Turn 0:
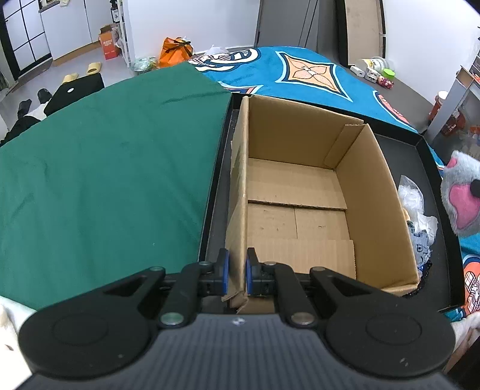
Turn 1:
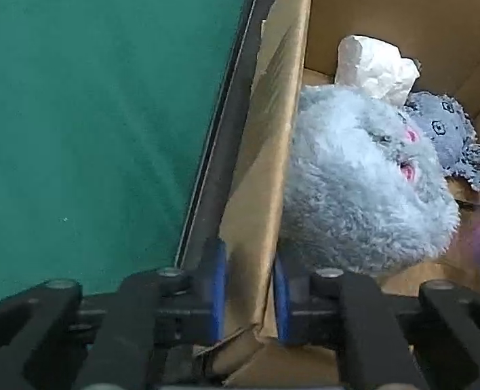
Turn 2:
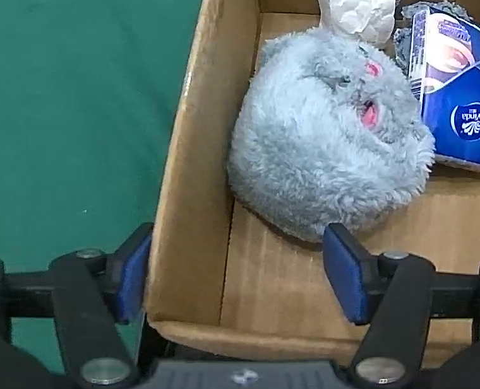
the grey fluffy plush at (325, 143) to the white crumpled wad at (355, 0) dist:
9.6 cm
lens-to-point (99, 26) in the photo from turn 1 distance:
28.3 cm
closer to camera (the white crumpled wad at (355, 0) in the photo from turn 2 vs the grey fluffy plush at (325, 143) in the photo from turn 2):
the grey fluffy plush
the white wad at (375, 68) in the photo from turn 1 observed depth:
24.3 cm
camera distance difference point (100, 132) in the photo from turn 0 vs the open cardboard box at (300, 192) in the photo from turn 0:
7.1 cm
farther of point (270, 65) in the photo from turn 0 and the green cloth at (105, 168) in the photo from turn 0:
point (270, 65) in the photo from turn 0
